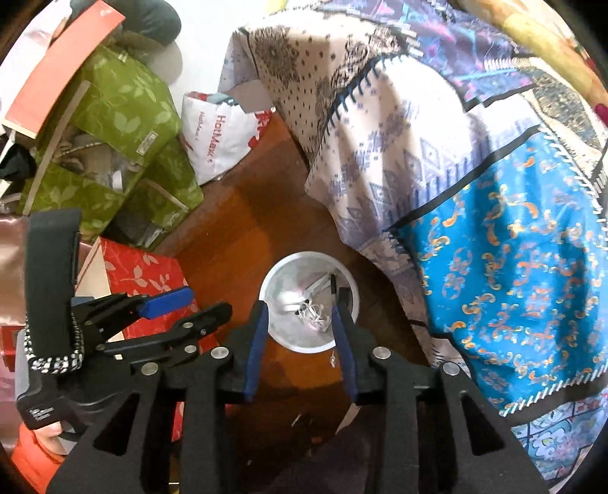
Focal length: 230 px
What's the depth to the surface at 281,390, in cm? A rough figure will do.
57cm
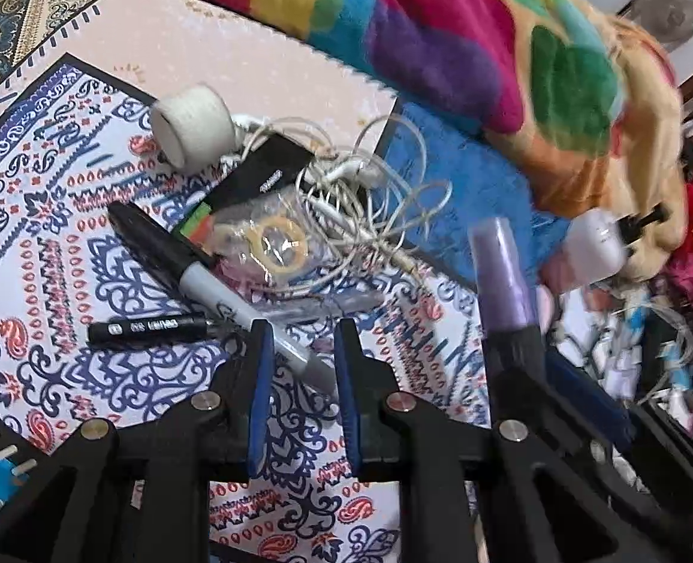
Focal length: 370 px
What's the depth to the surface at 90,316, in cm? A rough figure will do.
12cm
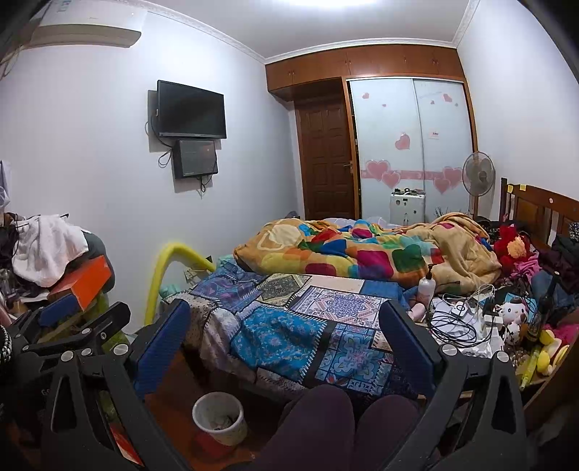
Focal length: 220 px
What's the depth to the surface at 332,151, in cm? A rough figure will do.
304cm
